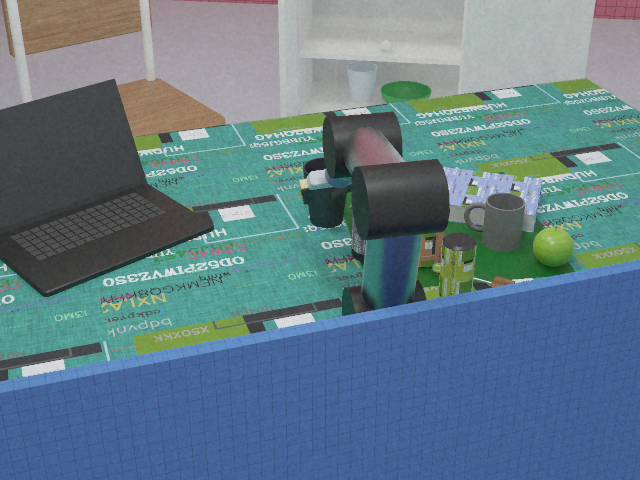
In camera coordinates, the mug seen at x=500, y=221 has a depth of 1.7 m.
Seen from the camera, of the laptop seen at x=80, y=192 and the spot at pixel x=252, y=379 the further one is the laptop seen at x=80, y=192.
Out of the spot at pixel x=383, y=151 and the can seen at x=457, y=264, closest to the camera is the spot at pixel x=383, y=151.
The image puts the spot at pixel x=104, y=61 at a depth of 4.4 m.
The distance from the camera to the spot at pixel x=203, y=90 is 4.1 m.
